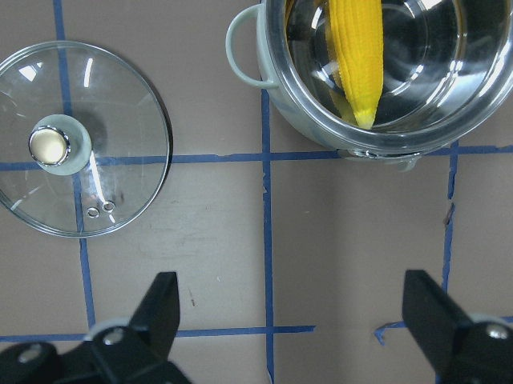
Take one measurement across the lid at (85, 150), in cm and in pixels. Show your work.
Physical size ≈ 23.7 cm
Edges: (85, 44), (85, 236)
Size in pixels = 236 - 44 = 192 px
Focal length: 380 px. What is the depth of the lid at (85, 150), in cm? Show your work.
Depth = focal length · physical size / size in pixels = 380 · 23.7 / 192 = 46.9 cm
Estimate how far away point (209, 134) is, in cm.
46.8
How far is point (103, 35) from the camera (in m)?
0.45
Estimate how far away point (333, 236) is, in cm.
49.4
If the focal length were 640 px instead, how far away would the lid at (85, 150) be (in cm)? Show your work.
Depth = focal length · physical size / size in pixels = 640 · 23.7 / 192 = 79.0 cm
